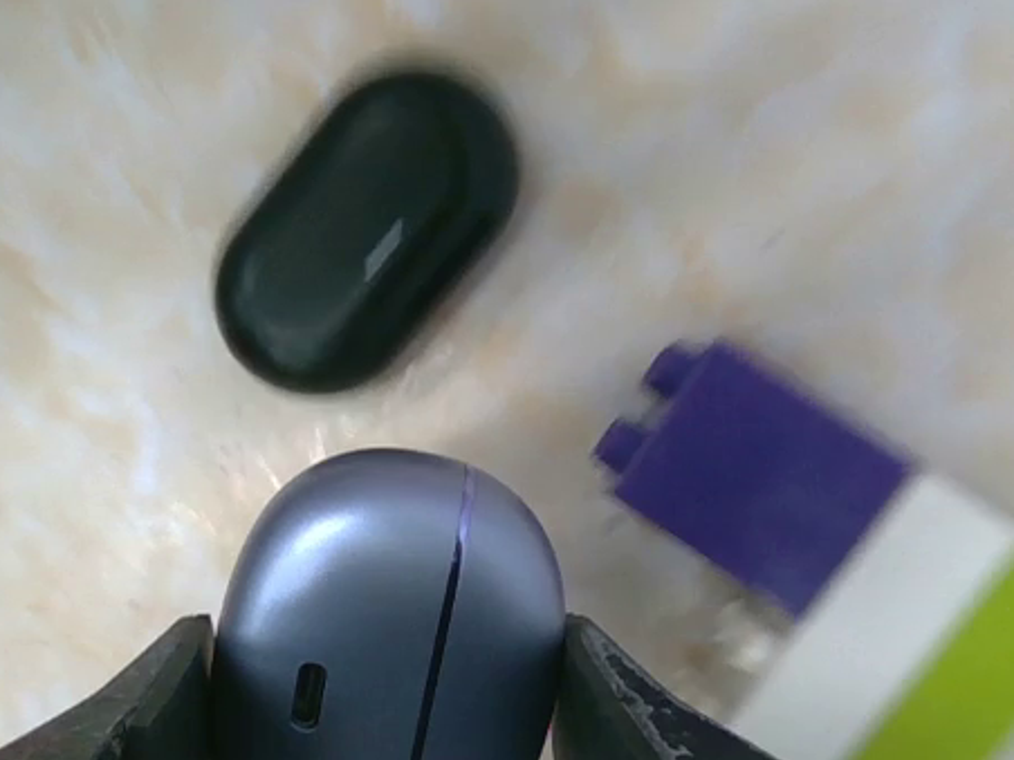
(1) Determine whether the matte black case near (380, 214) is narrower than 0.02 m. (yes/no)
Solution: No.
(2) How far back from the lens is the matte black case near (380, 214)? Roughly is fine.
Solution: Along the camera's viewing axis, the matte black case near (380, 214) is 0.18 m out.
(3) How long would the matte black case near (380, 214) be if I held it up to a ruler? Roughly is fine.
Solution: The span of the matte black case near (380, 214) along its longest direction is 0.07 m.
